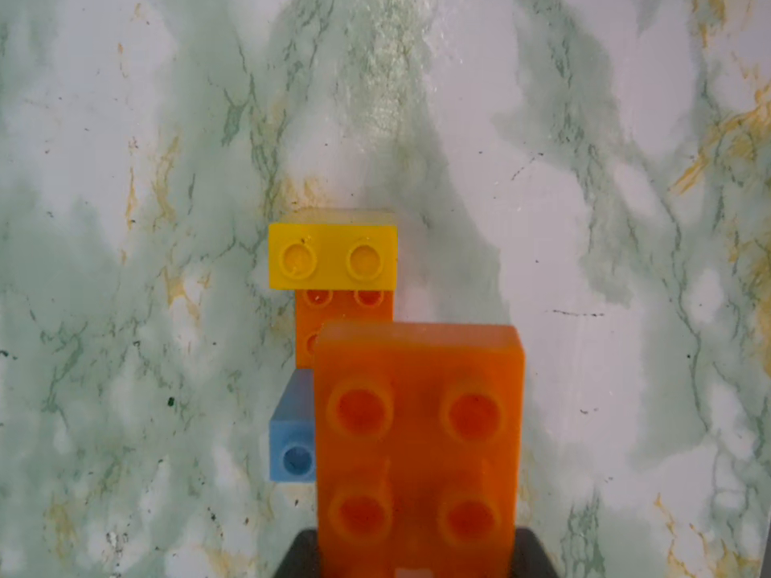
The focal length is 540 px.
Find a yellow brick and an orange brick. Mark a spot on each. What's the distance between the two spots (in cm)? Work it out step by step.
Yellow brick: at (333, 250), depth: about 13.4 cm
Orange brick: at (418, 387), depth: about 8.1 cm
Offset across the image: about 2.8 cm
Depth offset = 13.4 - 8.1 = 5.3 cm
Total distance = sqrt(offset across the image^2 + depth offset^2) = sqrt(2.8^2 + 5.3^2) = 6.0 cm
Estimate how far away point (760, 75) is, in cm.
18.0
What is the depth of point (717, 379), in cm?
19.4
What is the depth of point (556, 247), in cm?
18.3
